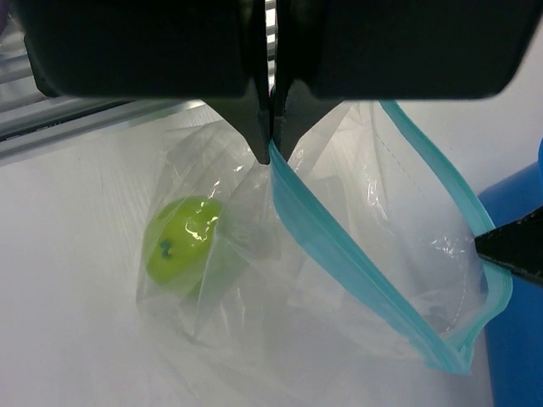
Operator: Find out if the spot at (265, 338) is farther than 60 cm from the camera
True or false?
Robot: False.
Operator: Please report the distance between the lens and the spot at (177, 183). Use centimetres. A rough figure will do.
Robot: Around 31 cm.
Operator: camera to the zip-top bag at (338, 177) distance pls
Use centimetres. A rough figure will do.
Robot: Around 32 cm.
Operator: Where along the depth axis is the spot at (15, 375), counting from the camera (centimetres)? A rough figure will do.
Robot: Around 28 cm.
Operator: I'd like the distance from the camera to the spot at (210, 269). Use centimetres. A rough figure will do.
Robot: Around 29 cm.
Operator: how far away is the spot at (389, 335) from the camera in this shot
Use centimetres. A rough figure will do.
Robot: Around 30 cm.
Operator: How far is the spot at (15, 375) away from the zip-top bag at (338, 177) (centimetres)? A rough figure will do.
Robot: Around 33 cm.
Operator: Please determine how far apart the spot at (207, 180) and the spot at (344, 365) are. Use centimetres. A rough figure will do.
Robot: Around 21 cm.
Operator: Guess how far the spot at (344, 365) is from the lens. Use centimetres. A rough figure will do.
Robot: Around 30 cm.
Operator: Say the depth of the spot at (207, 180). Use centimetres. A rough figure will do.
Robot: Around 31 cm.
